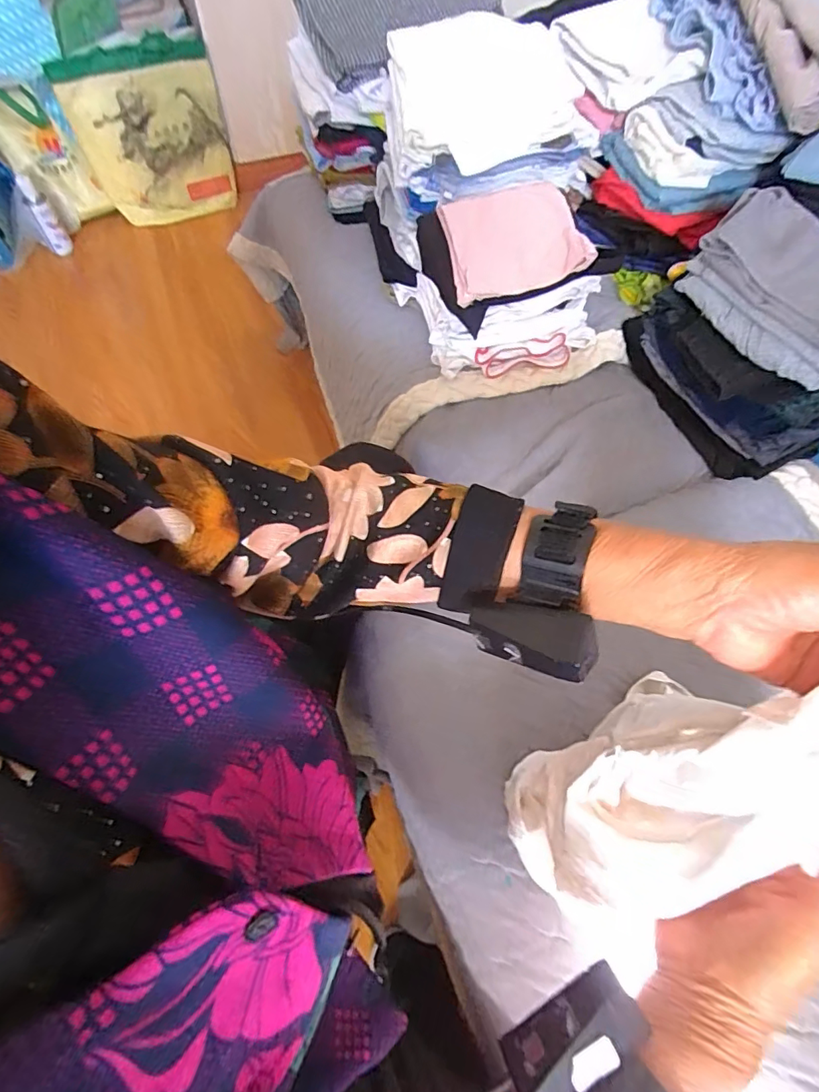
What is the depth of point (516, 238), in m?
0.615
